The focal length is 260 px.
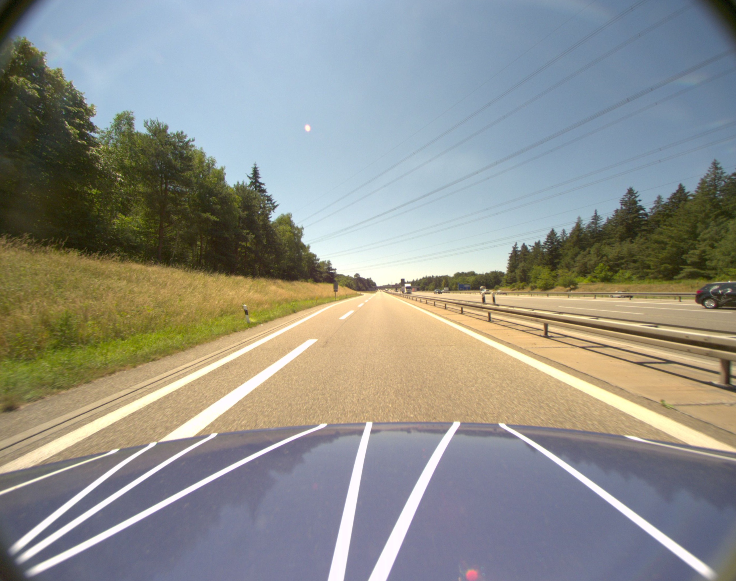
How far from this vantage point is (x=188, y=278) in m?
15.6

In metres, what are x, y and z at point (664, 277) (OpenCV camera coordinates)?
(75.44, -4.10, 66.21)

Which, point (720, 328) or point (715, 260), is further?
point (715, 260)

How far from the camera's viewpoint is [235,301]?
618 inches

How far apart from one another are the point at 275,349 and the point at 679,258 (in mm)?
97263

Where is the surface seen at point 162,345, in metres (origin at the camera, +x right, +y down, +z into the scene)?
(-5.90, 1.49, 7.36)

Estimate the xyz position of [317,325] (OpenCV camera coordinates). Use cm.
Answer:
(-258, 158, 1285)

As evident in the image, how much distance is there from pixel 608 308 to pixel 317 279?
64.1m

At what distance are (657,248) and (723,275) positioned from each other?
1998 cm

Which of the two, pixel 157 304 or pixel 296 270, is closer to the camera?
pixel 157 304

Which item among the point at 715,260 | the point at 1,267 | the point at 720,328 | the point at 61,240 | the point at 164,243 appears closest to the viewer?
the point at 1,267

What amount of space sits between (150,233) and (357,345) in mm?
27270

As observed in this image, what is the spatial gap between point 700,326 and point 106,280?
74.1 feet

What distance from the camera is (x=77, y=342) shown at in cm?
634

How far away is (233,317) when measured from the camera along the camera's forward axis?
41.1 feet

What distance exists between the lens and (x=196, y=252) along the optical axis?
29914 mm

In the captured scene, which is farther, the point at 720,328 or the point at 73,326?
the point at 720,328

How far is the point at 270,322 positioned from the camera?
540 inches

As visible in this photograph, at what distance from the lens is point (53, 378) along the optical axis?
4.67 m

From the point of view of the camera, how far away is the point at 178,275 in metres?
15.4

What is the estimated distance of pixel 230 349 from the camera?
7.85 metres

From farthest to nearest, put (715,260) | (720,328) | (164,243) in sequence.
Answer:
(715,260), (164,243), (720,328)

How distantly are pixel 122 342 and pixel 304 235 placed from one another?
55.6 m
